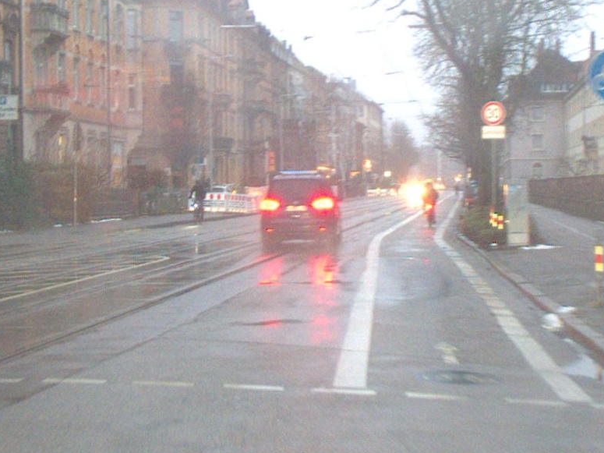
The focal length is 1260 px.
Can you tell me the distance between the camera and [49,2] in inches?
2445

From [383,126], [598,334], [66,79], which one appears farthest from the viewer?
[66,79]

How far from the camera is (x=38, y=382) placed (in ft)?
32.6

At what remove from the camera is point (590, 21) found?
556 inches

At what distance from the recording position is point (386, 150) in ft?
111

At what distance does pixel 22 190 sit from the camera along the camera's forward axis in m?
43.0

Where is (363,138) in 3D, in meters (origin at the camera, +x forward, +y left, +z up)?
(33.69, -1.65, 2.26)

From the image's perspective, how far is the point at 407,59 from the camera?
33537 mm

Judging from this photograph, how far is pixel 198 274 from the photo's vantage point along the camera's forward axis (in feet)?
227

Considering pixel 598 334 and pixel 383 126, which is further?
pixel 383 126

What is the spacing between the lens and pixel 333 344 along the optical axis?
40.5 ft

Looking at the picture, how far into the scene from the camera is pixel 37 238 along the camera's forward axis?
38.1 metres

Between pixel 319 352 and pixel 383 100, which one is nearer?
pixel 319 352

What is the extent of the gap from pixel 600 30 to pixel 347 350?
485 cm

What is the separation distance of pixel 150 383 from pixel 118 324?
424 cm

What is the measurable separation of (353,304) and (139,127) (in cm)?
6483

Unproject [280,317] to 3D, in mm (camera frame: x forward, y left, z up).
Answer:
(15000, 258, -1034)

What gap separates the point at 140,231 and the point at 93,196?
1792 cm

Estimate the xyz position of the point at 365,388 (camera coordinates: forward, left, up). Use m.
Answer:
(9.86, -0.50, -1.21)

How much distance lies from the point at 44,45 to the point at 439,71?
35131 mm

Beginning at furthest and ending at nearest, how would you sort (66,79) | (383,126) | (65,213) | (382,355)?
(66,79), (65,213), (383,126), (382,355)

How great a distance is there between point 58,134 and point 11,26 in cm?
795

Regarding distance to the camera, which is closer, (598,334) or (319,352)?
(319,352)
